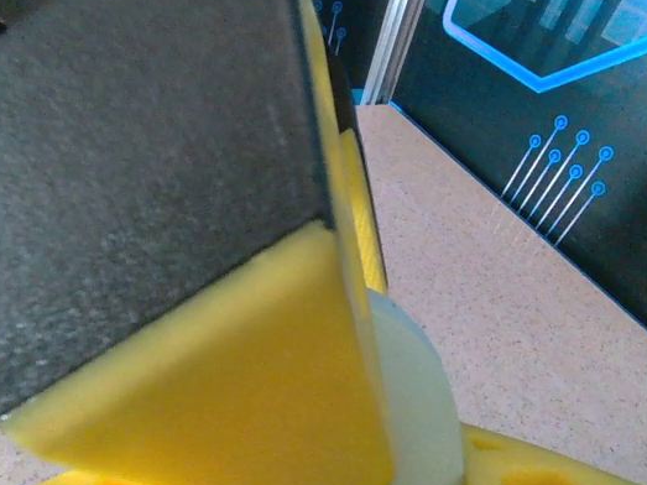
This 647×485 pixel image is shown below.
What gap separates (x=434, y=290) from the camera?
20.56 inches

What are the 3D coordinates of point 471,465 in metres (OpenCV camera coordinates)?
(0.022, 0.033, 0.070)

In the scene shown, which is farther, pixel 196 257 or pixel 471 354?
pixel 471 354

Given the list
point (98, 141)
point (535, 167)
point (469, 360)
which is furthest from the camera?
point (535, 167)

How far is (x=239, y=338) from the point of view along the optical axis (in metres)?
0.050

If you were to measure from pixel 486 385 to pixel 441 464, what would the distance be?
16.04 inches

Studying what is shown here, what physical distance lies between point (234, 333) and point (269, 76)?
2.6 centimetres

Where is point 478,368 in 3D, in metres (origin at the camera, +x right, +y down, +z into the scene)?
(0.147, 0.119, 0.453)

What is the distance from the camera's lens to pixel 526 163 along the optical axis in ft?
2.272

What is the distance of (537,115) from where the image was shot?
0.668 m

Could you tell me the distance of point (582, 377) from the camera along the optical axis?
474mm

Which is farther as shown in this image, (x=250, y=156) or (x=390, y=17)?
(x=390, y=17)

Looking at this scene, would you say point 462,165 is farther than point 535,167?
Yes

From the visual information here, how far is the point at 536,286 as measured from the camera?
22.42 inches

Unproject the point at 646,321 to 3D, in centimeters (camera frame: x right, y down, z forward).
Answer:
(39.4, 9.6, 58.0)

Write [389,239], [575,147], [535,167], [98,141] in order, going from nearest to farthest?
[98,141] → [389,239] → [575,147] → [535,167]

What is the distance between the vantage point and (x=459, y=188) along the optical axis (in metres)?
0.702

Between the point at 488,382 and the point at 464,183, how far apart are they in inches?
13.96

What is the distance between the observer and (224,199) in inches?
1.91

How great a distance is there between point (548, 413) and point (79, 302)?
0.470 m

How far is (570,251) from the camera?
65.3 centimetres

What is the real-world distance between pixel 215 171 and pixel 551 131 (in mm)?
699

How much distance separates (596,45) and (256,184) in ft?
2.223
